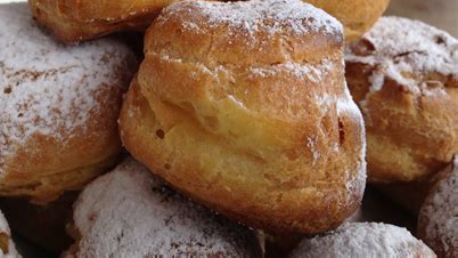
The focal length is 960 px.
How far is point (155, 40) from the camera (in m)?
0.23
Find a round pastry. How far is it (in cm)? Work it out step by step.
Pixel: (250, 113)
Opposite edges: (154, 24), (354, 209)
Apparent size = √((354 - 154)² + (209 - 24)²) = 272 px
Physical size ≈ 6.3 cm
Distance = focal length × physical size / apparent size = 960 × 6.3 / 272 = 22.2 cm
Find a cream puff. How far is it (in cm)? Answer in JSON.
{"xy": [26, 110], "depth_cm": 24.5}
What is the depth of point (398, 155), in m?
0.27
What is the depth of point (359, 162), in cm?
23.1
